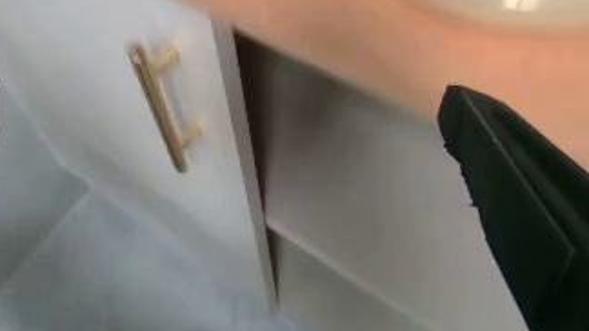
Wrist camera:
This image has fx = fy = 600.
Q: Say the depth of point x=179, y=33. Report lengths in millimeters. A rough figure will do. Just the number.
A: 335
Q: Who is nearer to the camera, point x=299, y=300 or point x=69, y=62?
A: point x=69, y=62
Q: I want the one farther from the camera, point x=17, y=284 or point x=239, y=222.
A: point x=17, y=284
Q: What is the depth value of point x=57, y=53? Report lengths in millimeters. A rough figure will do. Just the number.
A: 503
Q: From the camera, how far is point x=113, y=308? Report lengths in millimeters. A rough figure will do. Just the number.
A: 922
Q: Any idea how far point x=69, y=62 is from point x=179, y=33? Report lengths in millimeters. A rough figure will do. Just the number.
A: 213
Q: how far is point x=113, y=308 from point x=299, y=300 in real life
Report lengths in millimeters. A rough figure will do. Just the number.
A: 316
